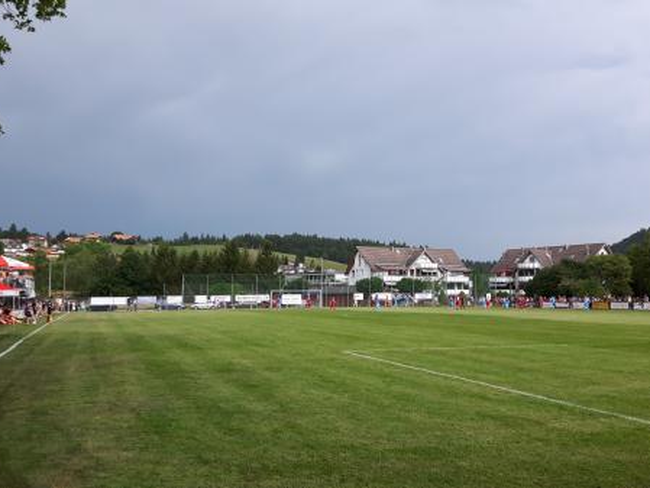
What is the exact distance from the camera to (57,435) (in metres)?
9.18

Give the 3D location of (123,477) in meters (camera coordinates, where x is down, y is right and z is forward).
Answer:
(2.38, -2.05, 7.01)

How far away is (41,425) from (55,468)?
2.79m

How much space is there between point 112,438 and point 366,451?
336cm

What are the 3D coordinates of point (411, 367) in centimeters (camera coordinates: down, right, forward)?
(304, 215, 1681)

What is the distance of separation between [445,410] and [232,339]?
16.7 m

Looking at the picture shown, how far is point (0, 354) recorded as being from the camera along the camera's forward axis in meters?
22.3

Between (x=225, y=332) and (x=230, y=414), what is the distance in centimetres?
2092

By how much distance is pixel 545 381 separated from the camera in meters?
14.0

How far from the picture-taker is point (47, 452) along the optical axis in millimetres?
8161

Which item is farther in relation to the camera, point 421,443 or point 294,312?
point 294,312

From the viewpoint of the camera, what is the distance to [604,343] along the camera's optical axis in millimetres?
23782

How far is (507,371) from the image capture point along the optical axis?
51.7ft

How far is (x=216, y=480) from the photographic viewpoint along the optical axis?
6.84 meters

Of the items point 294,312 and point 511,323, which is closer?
point 511,323

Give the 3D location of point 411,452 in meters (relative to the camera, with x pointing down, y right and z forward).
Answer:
(2.44, 1.02, 7.96)

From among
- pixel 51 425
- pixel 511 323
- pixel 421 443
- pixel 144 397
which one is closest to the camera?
pixel 421 443

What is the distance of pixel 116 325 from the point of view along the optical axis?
1575 inches

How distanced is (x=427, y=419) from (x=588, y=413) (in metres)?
2.53

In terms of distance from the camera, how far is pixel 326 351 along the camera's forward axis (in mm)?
21271

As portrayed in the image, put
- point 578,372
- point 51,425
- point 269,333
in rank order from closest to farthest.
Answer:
point 51,425, point 578,372, point 269,333

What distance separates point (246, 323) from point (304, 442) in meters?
31.4

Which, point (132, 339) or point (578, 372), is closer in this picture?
point (578, 372)
